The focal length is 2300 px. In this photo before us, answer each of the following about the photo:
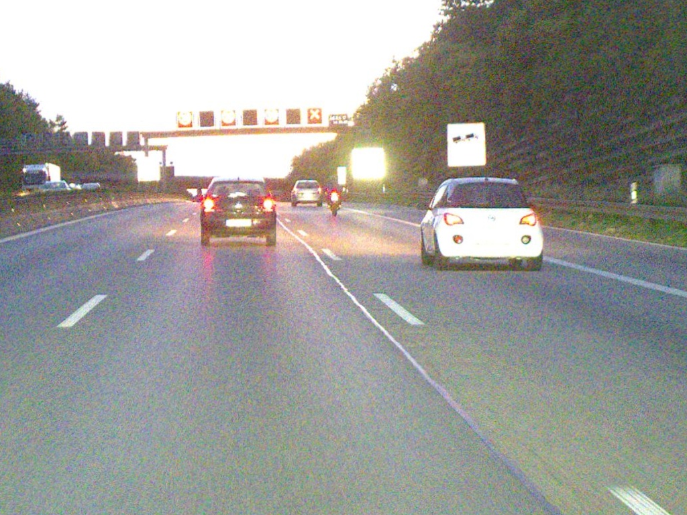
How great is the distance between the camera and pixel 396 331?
2173cm

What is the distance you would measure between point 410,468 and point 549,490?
1062mm

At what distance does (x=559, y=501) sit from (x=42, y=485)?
2.57 meters

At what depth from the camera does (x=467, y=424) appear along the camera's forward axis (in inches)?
543

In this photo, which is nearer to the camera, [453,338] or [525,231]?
[453,338]

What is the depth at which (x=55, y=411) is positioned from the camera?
569 inches

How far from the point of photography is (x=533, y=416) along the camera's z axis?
14322mm

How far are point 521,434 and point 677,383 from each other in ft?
11.2

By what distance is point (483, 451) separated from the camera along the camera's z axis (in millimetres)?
12517

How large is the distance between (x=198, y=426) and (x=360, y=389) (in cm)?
247

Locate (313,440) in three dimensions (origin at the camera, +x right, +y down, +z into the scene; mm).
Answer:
(-170, 1026, 13006)

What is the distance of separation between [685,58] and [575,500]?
6979cm

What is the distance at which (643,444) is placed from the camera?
12898mm

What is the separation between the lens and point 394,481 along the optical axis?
1134 cm

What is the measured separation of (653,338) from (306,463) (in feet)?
30.1

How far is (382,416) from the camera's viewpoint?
46.9ft

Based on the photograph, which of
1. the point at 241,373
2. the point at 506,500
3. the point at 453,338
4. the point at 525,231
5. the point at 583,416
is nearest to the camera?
the point at 506,500

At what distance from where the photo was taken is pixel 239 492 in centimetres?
1096

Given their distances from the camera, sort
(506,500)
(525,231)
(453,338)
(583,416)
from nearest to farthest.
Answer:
(506,500) → (583,416) → (453,338) → (525,231)

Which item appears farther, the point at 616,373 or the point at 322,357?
the point at 322,357

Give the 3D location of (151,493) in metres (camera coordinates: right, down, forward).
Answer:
(-0.91, 1.11, 10.84)

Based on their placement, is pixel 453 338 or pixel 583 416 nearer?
pixel 583 416

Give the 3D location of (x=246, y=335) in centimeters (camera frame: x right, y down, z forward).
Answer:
(-89, 71, 2108)
